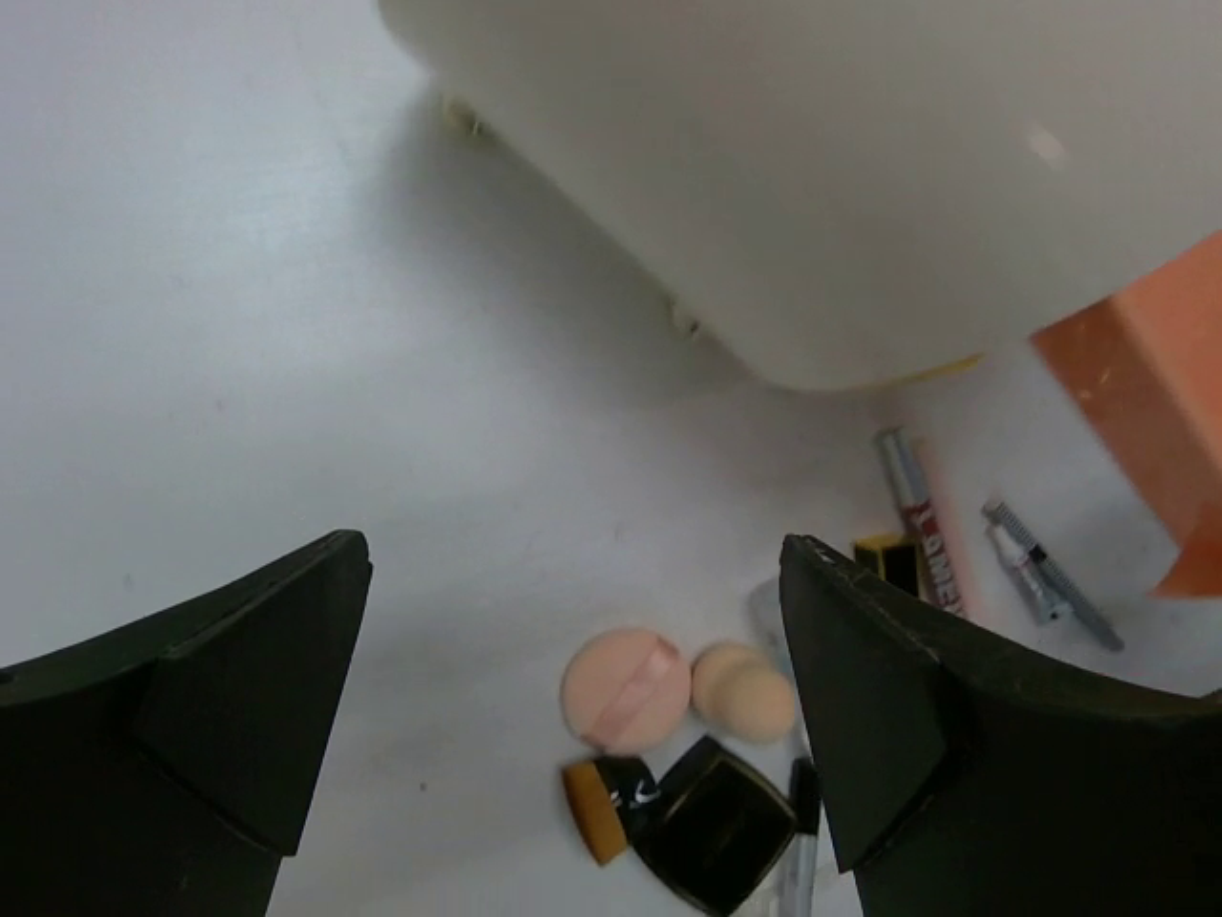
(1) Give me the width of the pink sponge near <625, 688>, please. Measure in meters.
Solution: 0.06 m
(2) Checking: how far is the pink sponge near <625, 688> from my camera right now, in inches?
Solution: 13 in
